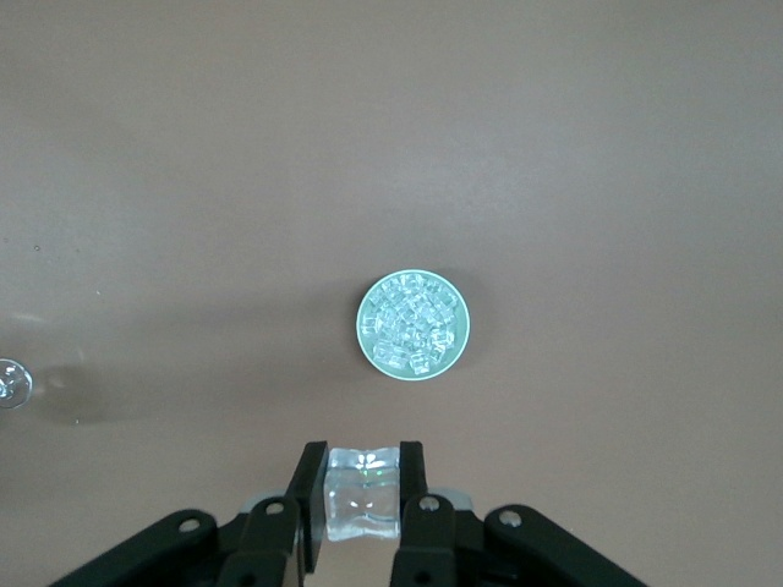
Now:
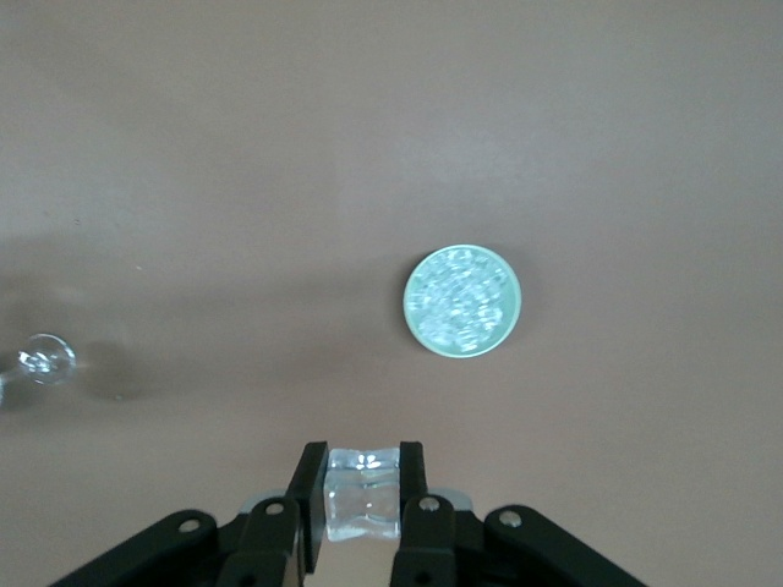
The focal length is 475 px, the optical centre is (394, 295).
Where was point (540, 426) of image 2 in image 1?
[496, 447]
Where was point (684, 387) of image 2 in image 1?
[638, 407]
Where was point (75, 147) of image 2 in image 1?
[35, 175]
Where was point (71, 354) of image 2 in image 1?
[29, 378]
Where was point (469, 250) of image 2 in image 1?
[420, 274]
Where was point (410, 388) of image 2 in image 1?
[367, 410]
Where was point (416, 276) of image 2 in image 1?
[368, 301]
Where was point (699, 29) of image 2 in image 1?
[638, 62]
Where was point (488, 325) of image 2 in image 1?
[440, 349]
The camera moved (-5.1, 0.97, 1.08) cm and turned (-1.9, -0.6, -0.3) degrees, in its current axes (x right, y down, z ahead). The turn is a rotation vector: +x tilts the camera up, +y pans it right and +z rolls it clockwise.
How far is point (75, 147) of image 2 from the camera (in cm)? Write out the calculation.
In image 1: (35, 175)
Lens distortion: small
With the camera's turn undone = (35, 175) rotated by (1.9, 0.6, 0.3) degrees = (40, 157)
Shift in x = 40 − 75 = -35 px
Pixels from centre = 40 − 394 = -354 px
Depth = (focal length × move right − pixels from centre × move ahead) / shift = (475 × (-5.1) − (-354) × 1.08) / (-35) = (-2422.5 − (-382.32)) / (-35) = -2040.18 / (-35) = 58.3 cm
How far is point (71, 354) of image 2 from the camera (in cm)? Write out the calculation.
In image 1: (29, 378)
Lens distortion: small
With the camera's turn undone = (29, 378) rotated by (1.9, 0.6, 0.3) degrees = (38, 359)
Shift in x = 38 − 71 = -33 px
Pixels from centre = 38 − 394 = -356 px
Depth = (focal length × move right − pixels from centre × move ahead) / shift = (475 × (-5.1) − (-356) × 1.08) / (-33) = (-2422.5 − (-384.48)) / (-33) = -2038.02 / (-33) = 61.8 cm
